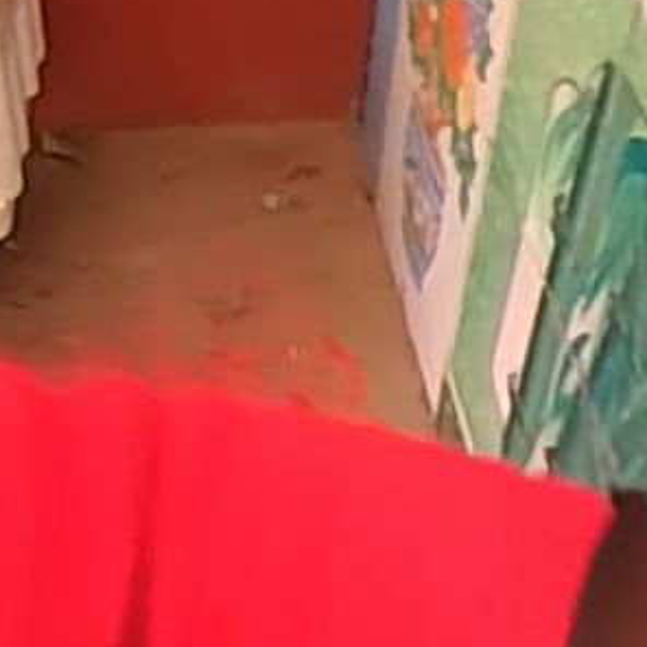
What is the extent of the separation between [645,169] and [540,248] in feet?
0.599

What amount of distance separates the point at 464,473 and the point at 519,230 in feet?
2.139

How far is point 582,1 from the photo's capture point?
81.8 centimetres

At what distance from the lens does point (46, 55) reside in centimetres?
143.6

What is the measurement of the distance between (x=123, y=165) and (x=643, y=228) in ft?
2.755

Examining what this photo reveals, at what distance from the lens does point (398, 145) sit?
51.48 inches

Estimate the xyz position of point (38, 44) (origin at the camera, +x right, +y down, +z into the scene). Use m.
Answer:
(-0.287, -0.278, 1.414)

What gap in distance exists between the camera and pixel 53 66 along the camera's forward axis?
1.450 meters

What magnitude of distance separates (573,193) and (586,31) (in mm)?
98

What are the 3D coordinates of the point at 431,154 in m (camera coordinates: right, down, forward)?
(0.096, -0.148, 1.218)

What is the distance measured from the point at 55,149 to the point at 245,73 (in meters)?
0.219

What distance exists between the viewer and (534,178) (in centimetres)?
92.2

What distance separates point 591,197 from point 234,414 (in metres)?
0.546

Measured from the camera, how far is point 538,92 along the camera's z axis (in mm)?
908

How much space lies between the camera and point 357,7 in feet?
4.747

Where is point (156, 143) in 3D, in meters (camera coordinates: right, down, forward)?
(-0.180, -0.192, 1.500)

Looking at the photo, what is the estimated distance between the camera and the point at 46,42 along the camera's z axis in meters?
1.427

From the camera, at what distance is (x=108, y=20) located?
143.4cm

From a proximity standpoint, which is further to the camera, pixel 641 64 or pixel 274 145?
pixel 274 145
